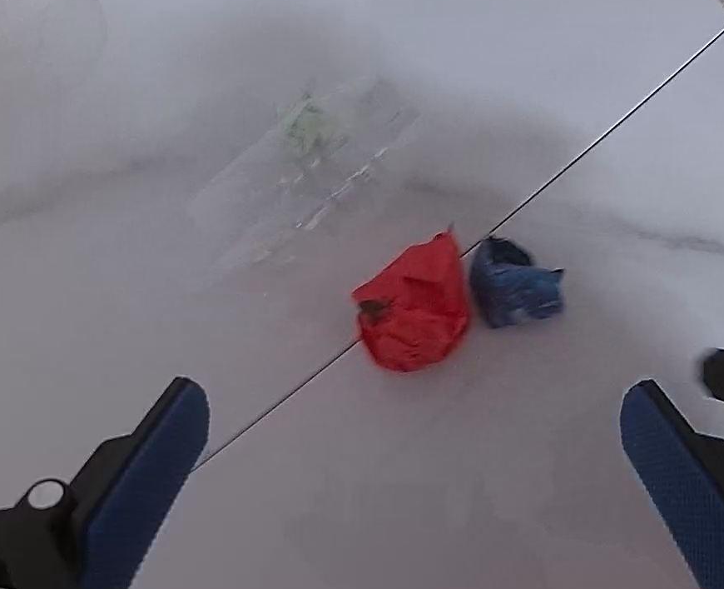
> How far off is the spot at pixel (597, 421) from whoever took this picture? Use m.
0.225 m.
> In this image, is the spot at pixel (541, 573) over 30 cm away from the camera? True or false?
false
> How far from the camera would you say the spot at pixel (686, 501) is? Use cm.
I'd say 7.3 cm.
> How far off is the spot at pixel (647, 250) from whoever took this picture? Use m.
Approximately 0.260 m.
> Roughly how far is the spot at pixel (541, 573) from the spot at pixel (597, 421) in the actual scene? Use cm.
Somewhere around 7.9 cm.
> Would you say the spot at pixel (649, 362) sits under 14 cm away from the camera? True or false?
false
